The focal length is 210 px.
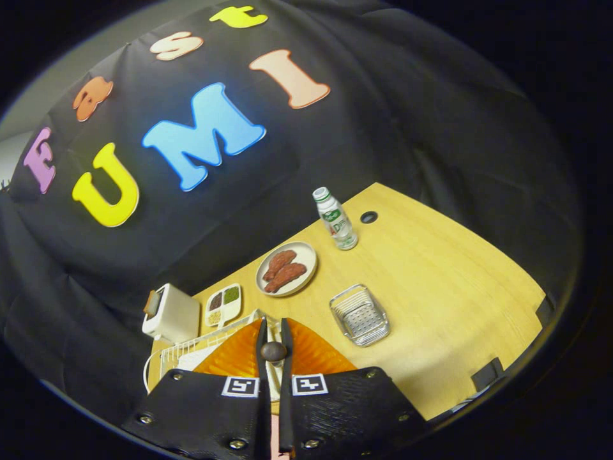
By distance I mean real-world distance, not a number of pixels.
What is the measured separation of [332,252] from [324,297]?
161 millimetres

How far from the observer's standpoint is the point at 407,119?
23.93 inches

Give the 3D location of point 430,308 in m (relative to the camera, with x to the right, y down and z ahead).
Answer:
(0.236, 0.159, 0.314)

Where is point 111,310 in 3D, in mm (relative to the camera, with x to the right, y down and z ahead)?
(-935, 450, 608)

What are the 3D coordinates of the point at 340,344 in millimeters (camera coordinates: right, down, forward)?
(74, 248, 342)

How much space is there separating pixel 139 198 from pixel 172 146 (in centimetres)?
23.3

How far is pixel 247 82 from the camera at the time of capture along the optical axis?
1.615 feet

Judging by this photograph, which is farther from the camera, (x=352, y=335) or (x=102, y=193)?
(x=102, y=193)

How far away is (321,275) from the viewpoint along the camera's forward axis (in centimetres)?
52.2

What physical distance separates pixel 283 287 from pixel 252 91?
69.6 centimetres

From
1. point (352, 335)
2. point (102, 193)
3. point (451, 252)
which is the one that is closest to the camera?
point (352, 335)

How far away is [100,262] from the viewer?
1.739 feet

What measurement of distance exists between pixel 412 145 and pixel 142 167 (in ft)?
3.24

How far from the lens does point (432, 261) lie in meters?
0.39

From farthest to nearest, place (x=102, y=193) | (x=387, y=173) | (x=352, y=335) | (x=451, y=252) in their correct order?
(x=387, y=173)
(x=102, y=193)
(x=451, y=252)
(x=352, y=335)

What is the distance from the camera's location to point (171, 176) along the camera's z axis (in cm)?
55.2

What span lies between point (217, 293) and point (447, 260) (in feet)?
2.23

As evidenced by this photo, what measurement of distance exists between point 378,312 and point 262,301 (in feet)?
1.08

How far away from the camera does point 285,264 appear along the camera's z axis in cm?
59.2

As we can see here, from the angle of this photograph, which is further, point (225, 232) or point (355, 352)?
point (225, 232)

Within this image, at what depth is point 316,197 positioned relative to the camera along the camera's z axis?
1.545 ft

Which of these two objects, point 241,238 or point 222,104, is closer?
point 222,104

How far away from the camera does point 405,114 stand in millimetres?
599
